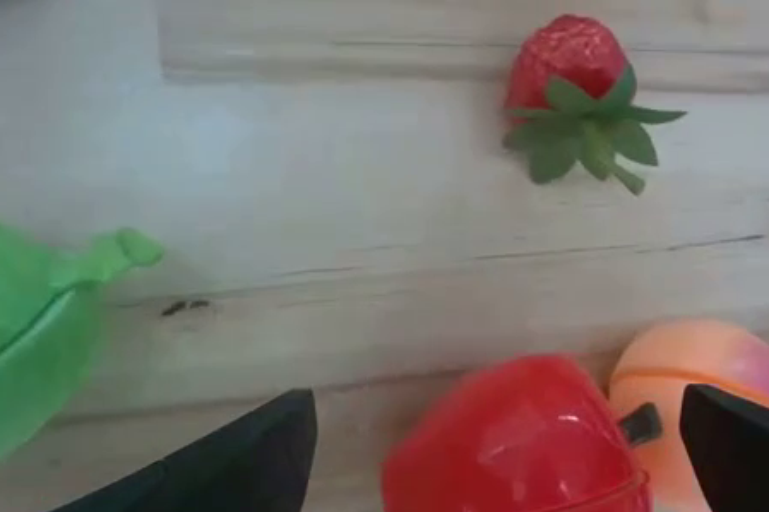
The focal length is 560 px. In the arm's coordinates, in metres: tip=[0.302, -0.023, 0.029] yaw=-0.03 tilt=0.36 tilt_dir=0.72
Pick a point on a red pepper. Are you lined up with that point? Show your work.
Red pepper: pixel (518, 483)
Where the gripper would land: (494, 402)
Error right in the picture ≈ 0.001 m
Error up in the picture ≈ -0.014 m
Picture right, in the arm's axes = (cos(yaw), sin(yaw)) = (cos(-0.03), sin(-0.03)) = (1.000, -0.030)
Picture up, in the arm's axes = (-sin(yaw), cos(yaw)) = (0.030, 1.000)
Move = error right × picture right + error up × picture up = 0.001 × (1.000, -0.030) + (-0.014) × (0.030, 1.000) = (0.001, -0.014) m
New position = tip + move = (0.302, -0.023) + (0.001, -0.014) = (0.303, -0.037) m
Length of the move = √(0.001² + (-0.014)²) = 0.014 m
Lined up (within 0.02 m)? 0.014 < 0.02, so yes
